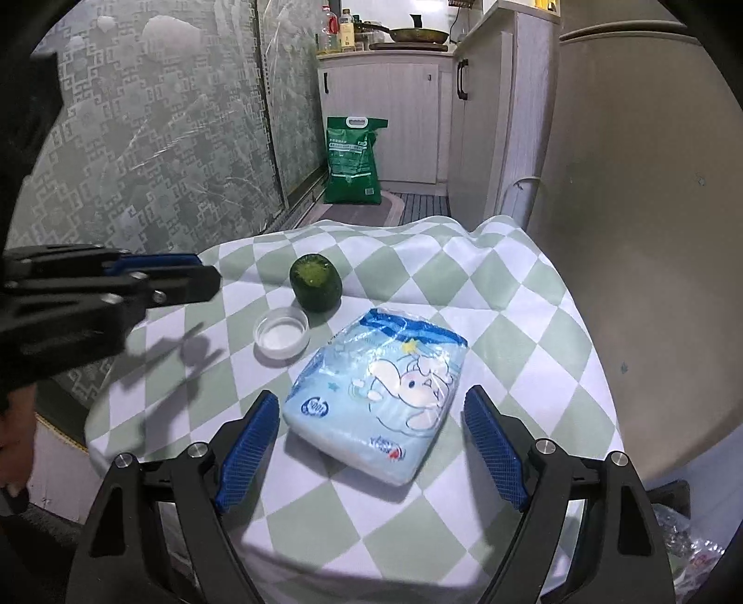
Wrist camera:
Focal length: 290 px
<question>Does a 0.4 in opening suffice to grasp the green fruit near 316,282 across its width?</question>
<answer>No.</answer>
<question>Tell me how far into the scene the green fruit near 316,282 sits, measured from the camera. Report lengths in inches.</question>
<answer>Maybe 6.0 in.</answer>
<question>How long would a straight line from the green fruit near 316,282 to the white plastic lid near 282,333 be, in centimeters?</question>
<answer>It comes to 3.5 cm.</answer>
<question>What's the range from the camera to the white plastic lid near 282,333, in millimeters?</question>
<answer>154 mm, roughly.</answer>
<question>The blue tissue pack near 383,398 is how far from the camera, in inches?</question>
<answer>The blue tissue pack near 383,398 sits about 4.3 in away.</answer>
